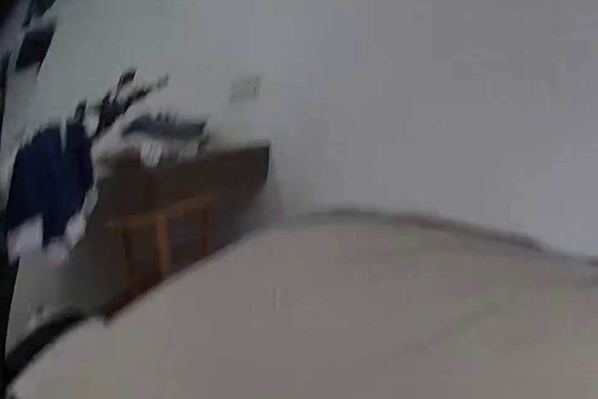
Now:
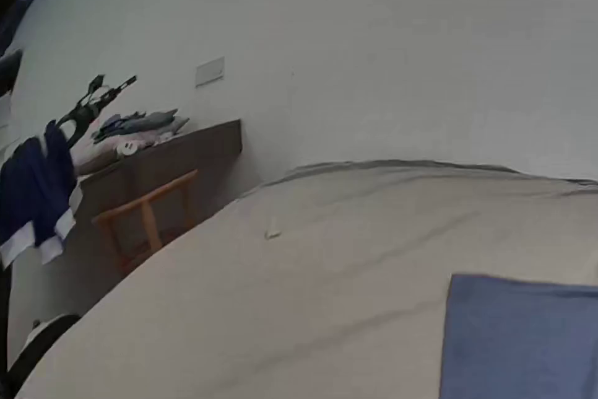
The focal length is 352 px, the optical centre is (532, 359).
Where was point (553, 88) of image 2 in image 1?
[586, 161]
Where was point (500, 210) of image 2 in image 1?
[518, 300]
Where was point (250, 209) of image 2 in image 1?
[263, 252]
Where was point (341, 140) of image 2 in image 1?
[366, 185]
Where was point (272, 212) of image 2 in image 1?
[284, 263]
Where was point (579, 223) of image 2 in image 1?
out of view
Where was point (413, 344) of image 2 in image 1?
out of view
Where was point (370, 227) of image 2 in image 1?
[381, 307]
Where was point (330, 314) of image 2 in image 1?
out of view
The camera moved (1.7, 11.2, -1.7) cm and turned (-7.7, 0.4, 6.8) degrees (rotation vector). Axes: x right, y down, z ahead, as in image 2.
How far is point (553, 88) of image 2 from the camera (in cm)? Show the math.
Same point in image 1: (586, 161)
Lens distortion: too large to triangulate
Depth ~ 98.6 cm
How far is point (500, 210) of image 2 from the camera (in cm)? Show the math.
Same point in image 1: (518, 300)
Lens distortion: too large to triangulate
Depth ~ 75.7 cm
